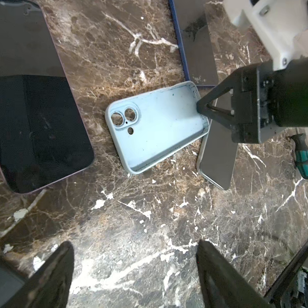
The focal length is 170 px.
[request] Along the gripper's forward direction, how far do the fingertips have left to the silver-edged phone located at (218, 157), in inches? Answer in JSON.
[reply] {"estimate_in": 6.4}
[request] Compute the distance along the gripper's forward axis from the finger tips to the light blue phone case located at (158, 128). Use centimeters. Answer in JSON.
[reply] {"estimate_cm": 14.1}
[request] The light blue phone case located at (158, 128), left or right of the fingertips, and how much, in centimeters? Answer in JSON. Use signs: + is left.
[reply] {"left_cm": -3.0}
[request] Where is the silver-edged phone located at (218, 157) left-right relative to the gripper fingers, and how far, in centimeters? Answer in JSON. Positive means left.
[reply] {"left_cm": -12.5}
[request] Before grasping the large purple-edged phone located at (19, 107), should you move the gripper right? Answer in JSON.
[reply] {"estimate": false}
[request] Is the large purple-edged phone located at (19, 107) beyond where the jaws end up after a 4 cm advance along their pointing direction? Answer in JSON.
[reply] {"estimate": true}
